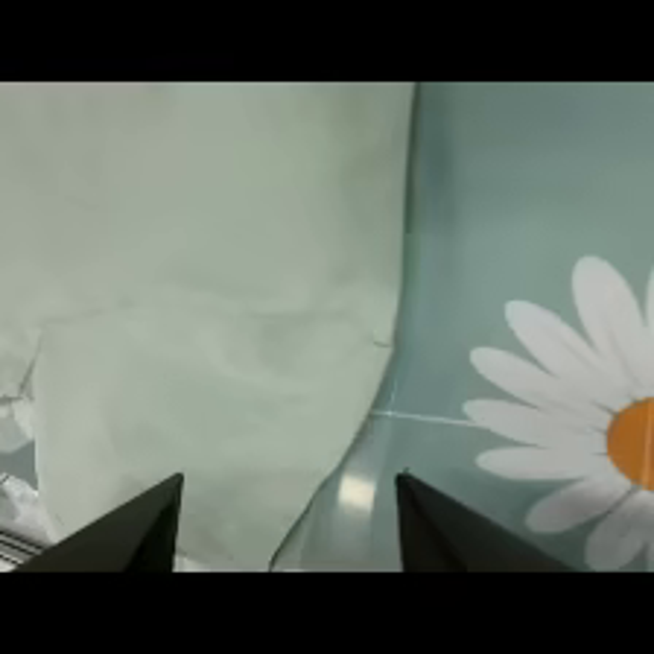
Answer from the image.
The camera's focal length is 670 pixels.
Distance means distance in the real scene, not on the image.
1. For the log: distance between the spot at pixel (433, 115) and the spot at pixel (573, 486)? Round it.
12 centimetres
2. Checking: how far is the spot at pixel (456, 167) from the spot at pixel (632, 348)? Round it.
6 centimetres
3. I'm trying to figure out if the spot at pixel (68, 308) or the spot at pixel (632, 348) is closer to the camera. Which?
The spot at pixel (632, 348)
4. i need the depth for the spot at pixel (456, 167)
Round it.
17 centimetres
